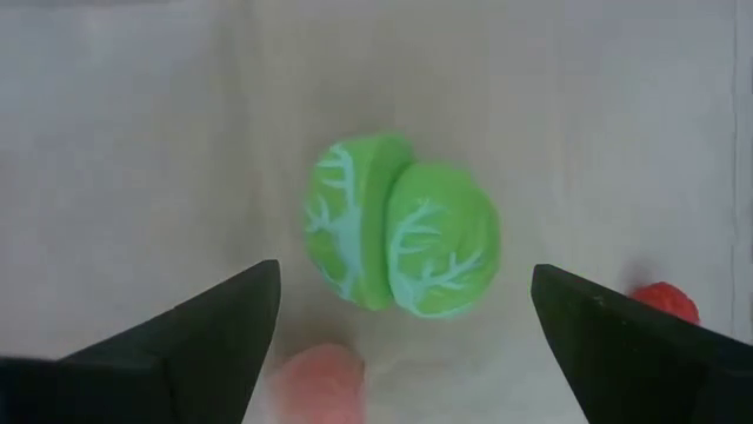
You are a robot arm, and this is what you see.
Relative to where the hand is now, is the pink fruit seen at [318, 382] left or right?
Left.
